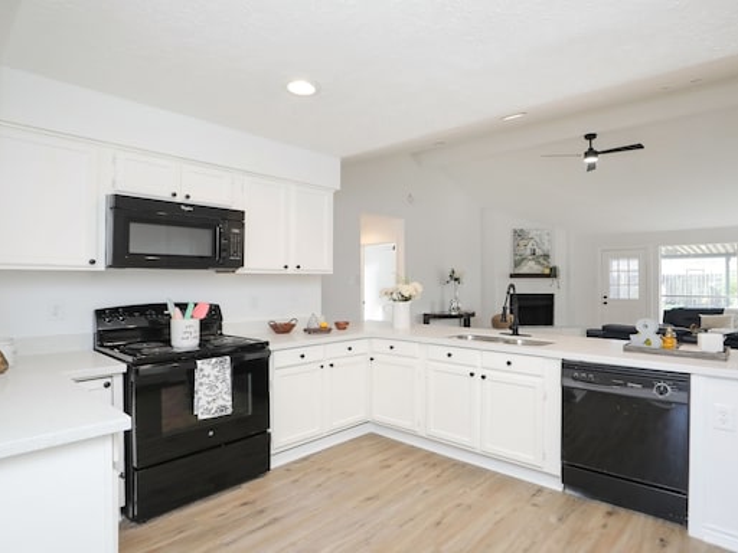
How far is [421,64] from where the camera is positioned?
2209 mm

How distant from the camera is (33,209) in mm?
2541

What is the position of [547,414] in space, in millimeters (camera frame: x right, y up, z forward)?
(1089, -838, 2715)

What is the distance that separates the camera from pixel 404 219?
6.53 m

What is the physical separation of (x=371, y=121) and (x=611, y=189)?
4.91m

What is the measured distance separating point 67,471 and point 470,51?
219 centimetres

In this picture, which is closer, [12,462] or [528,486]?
[12,462]

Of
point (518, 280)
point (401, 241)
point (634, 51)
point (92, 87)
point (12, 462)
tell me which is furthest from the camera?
point (518, 280)

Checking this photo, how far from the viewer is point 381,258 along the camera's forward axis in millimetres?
6950

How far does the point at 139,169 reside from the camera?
2887 mm

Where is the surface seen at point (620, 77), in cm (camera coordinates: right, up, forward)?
(132, 105, 231)

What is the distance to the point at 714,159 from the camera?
517cm

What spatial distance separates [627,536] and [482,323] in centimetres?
610

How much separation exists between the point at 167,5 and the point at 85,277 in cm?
181

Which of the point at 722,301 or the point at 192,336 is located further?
the point at 722,301

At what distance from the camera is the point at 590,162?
4.84 meters

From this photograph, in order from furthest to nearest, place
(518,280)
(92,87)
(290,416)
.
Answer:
(518,280)
(290,416)
(92,87)

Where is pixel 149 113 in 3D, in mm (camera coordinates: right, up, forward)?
(-1328, 997, 2901)

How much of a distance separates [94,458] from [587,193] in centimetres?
701

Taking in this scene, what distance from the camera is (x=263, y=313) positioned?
3811mm

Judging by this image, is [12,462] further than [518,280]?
No

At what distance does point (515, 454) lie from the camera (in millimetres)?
2859

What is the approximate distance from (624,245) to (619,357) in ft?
21.9
